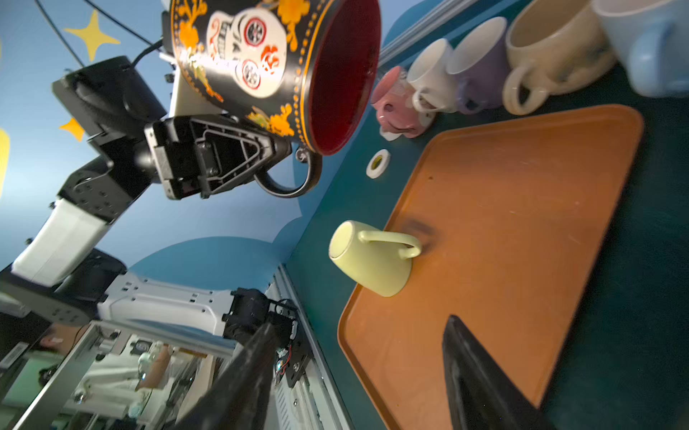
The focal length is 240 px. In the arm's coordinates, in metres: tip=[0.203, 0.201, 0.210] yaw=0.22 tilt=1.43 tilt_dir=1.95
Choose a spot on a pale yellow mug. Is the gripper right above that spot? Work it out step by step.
Pale yellow mug: pixel (373, 257)
Going straight down, the gripper lands at: (553, 426)
Gap right in the picture ≈ -0.097 m
Gap up in the picture ≈ 0.169 m
Picture right, in the arm's axes = (cos(yaw), sin(yaw)) = (cos(0.22), sin(0.22)) = (0.976, 0.218)
Picture up, in the arm's axes = (-sin(yaw), cos(yaw)) = (-0.218, 0.976)
Move = gap right × picture right + gap up × picture up = -0.097 × (0.976, 0.218) + 0.169 × (-0.218, 0.976) = (-0.132, 0.144) m
New position = tip + move = (0.203, 0.201) + (-0.132, 0.144) = (0.071, 0.345) m
Distance to move = √((-0.132)² + 0.144²) = 0.195 m
Lined up (within 0.02 m)? 0.195 ≥ 0.02, so no
